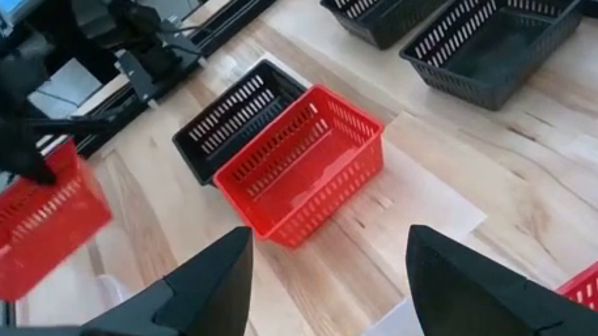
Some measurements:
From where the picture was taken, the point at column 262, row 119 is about 0.552 m away.
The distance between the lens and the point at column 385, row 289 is 0.359 m.
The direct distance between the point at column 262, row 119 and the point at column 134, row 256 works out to 0.234 m.
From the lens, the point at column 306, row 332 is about 0.367 m away.
